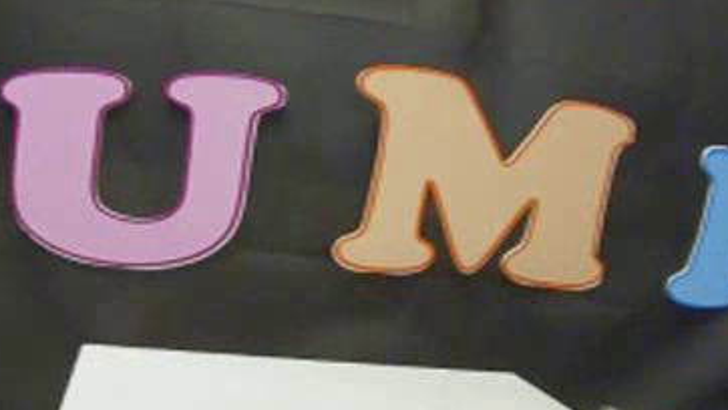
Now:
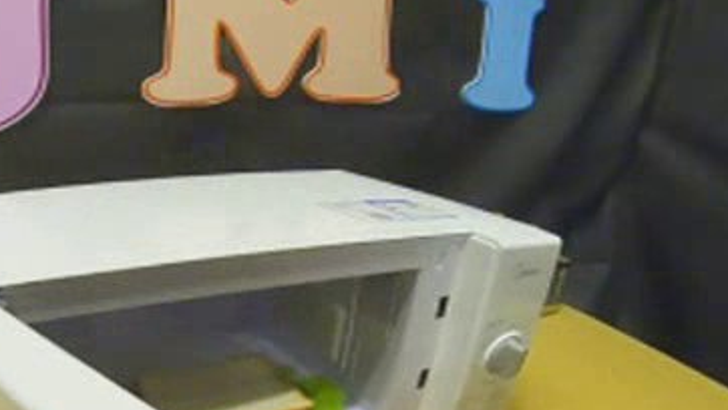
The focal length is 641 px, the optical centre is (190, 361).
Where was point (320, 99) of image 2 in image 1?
[518, 282]
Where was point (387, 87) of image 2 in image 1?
[590, 273]
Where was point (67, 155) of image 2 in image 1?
[248, 299]
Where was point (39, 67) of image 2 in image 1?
[235, 204]
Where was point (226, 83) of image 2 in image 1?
[422, 253]
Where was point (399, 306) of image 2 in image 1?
out of view
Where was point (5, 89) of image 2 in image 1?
[197, 222]
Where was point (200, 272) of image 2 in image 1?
out of view
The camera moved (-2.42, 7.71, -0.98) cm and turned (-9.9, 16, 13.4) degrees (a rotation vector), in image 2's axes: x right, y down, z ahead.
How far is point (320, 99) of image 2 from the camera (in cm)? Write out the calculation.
Same point in image 1: (518, 282)
Lens distortion: too large to triangulate
Depth by eye ~ 73.3 cm
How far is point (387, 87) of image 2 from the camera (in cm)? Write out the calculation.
Same point in image 1: (590, 273)
Lens distortion: too large to triangulate
Depth by eye ~ 73.3 cm
